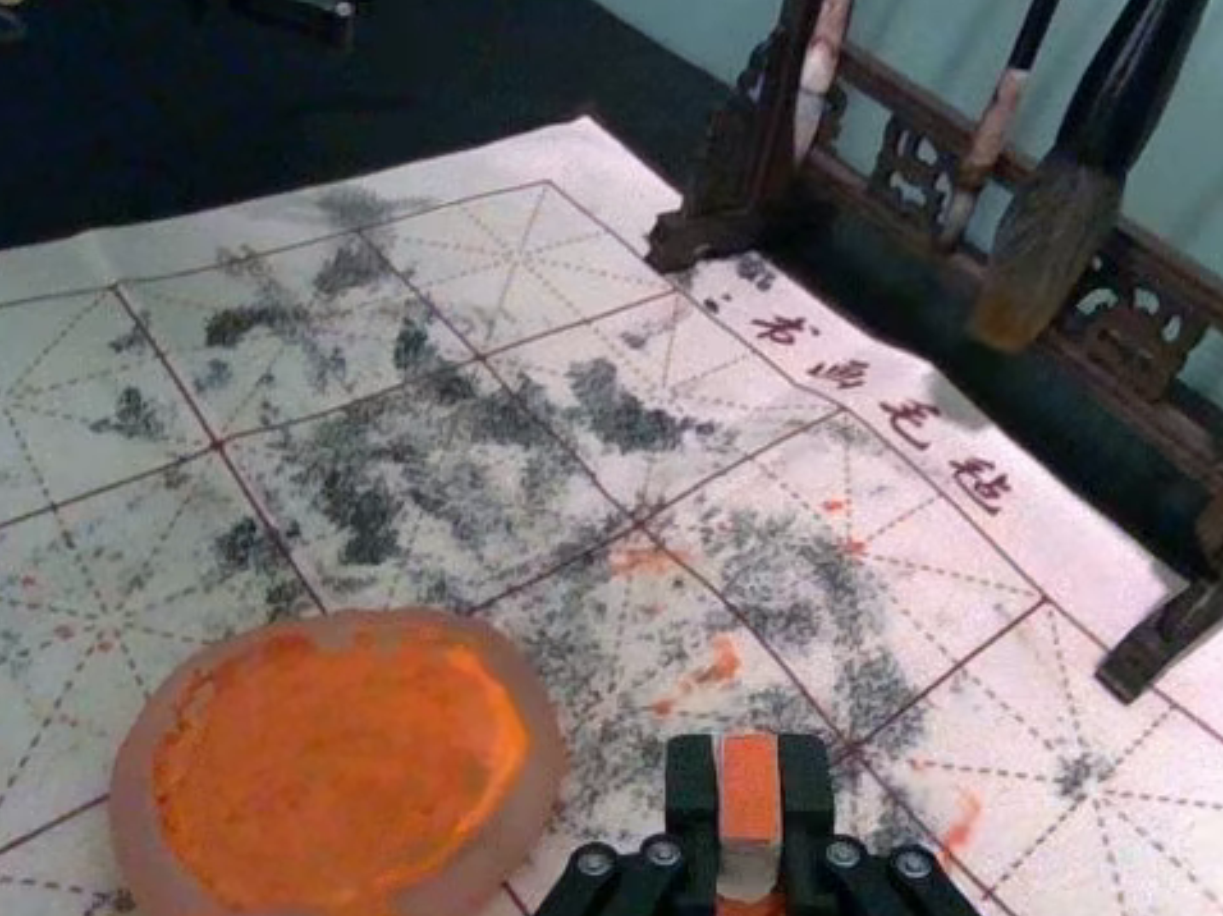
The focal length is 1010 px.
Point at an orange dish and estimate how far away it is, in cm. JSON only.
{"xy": [336, 781], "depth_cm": 22.9}
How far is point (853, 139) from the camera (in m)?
0.501
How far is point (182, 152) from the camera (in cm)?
44.9
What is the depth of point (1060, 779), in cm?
28.7
